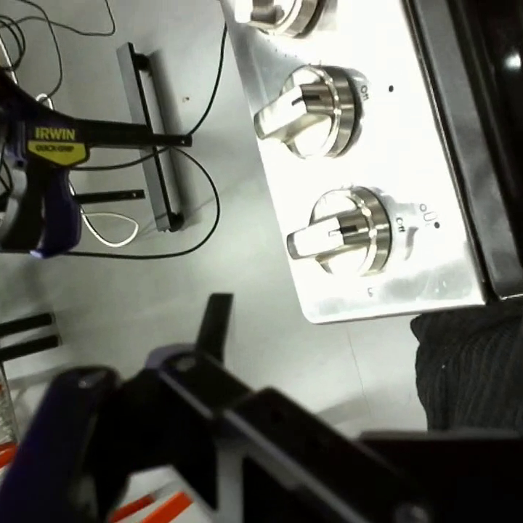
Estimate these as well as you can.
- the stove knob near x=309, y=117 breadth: 5.2 cm
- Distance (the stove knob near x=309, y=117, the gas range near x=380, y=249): 7.7 cm
